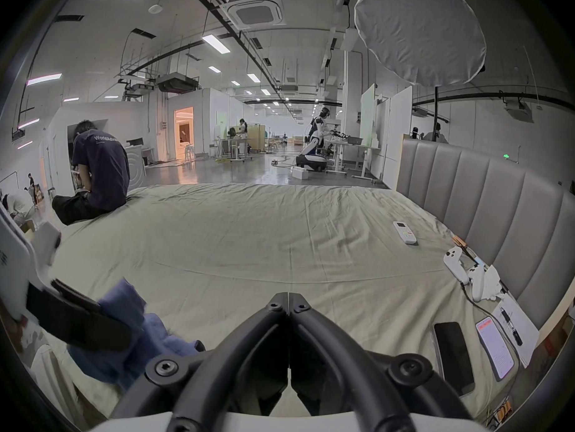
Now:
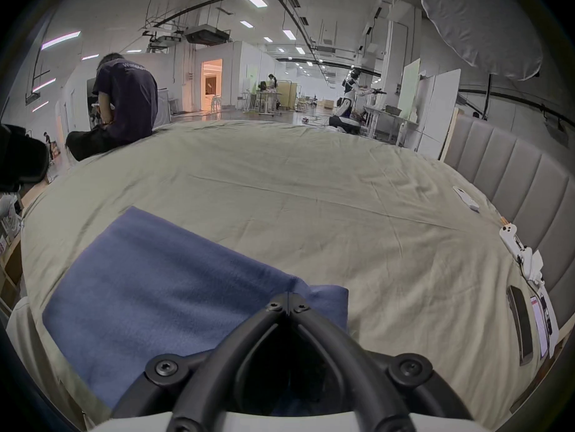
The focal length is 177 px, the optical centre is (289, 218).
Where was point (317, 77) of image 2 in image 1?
[285, 115]
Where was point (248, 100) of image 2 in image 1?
[220, 147]
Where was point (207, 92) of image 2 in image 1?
[182, 139]
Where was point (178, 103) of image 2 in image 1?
[153, 153]
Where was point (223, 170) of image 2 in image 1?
[174, 254]
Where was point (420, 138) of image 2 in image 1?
[384, 162]
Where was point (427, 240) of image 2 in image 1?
[323, 301]
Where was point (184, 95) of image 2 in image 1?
[159, 144]
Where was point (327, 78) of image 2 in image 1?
[294, 115]
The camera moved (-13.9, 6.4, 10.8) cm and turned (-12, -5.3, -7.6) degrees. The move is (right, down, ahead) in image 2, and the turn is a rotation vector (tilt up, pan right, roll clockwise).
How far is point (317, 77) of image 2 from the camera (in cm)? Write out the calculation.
In image 1: (285, 115)
Lens distortion: too large to triangulate
Estimated depth ≈ 504.2 cm
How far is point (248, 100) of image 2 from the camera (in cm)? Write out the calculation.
In image 1: (220, 147)
Lens distortion: too large to triangulate
Estimated depth ≈ 539.0 cm
